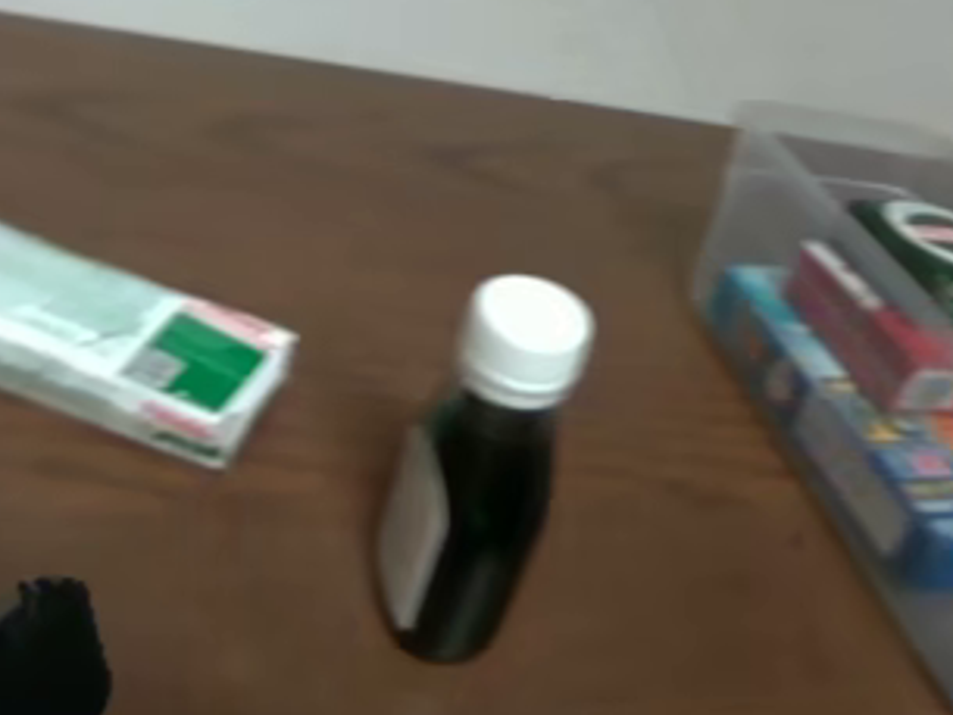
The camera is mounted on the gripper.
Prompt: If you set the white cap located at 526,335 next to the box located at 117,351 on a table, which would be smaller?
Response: white cap

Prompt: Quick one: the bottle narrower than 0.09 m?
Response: yes

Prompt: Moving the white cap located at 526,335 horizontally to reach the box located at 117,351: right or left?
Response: left

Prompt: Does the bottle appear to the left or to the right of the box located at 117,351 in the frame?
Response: right

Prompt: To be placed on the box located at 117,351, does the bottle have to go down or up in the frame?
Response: up

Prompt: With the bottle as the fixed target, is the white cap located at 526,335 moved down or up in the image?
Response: down

